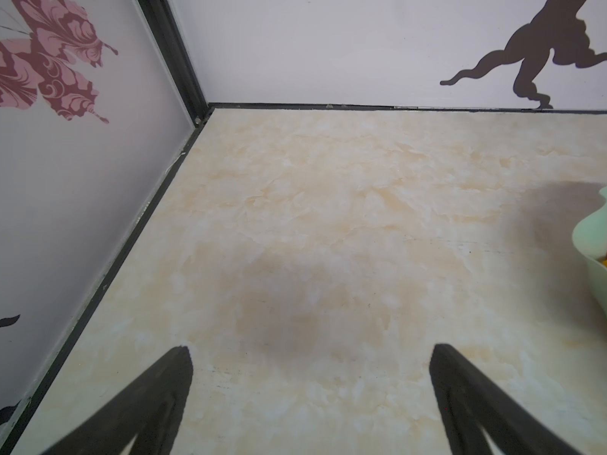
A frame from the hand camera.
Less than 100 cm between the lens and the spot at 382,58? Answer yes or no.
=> Yes.
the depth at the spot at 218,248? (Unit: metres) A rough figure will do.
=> About 0.31 m.
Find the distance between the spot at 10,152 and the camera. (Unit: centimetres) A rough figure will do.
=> About 26 cm.
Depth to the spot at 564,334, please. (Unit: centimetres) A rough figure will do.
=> About 23 cm.
